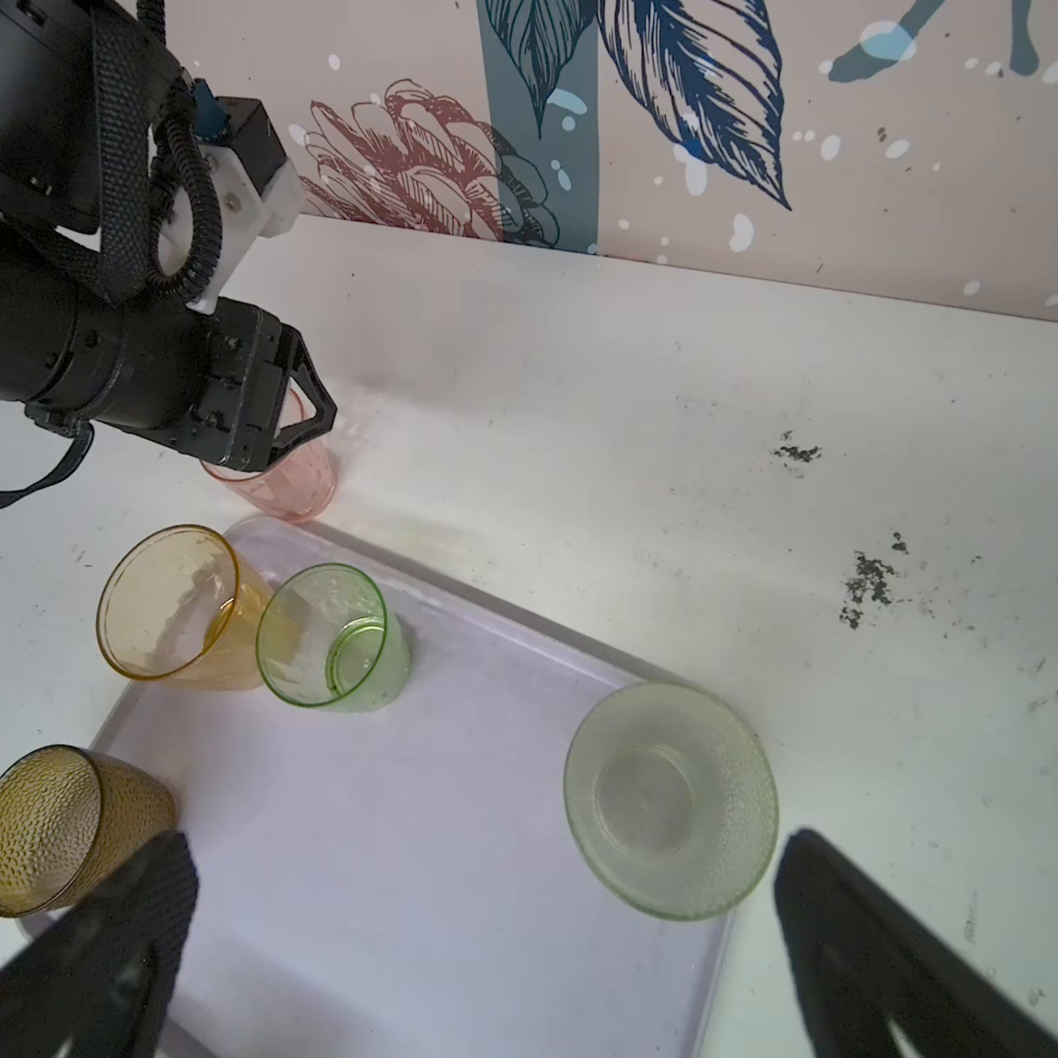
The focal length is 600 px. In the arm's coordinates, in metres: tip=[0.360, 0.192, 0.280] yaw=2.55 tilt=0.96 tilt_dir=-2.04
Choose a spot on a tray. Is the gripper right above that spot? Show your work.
Tray: pixel (409, 920)
Spot straight below the gripper: (566, 854)
Gap right in the image ≈ -0.088 m
Gap up in the image ≈ -0.029 m
Image right, in the arm's axes = (cos(yaw), sin(yaw)) = (cos(2.55), sin(2.55)) = (-0.830, 0.558)
Image up, in the arm's axes = (-sin(yaw), cos(yaw)) = (-0.558, -0.830)
Move = gap right × image right + gap up × image up = -0.088 × (-0.830, 0.558) + (-0.029) × (-0.558, -0.830) = (0.089, -0.025) m
New position = tip + move = (0.360, 0.192) + (0.089, -0.025) = (0.449, 0.167) m
Length of the move = √(0.089² + (-0.025)²) = 0.092 m
Lined up (within 0.02 m)? 0.092 ≥ 0.02, so no
